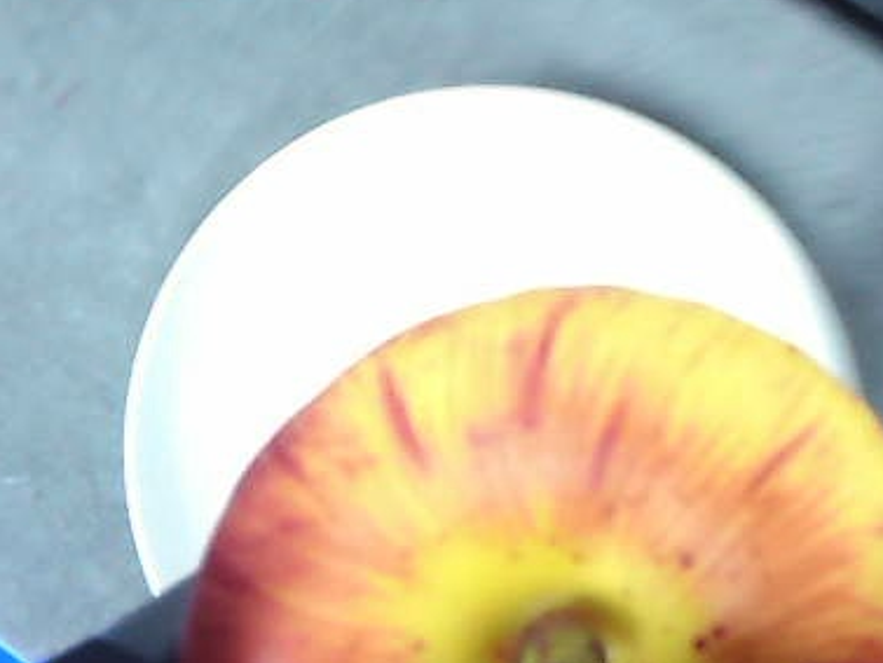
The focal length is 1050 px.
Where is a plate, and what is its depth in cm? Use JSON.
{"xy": [462, 244], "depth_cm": 31.5}
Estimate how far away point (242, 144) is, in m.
0.33
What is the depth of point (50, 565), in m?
0.32
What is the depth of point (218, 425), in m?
0.31
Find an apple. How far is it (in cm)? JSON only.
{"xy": [577, 610], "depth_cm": 8.7}
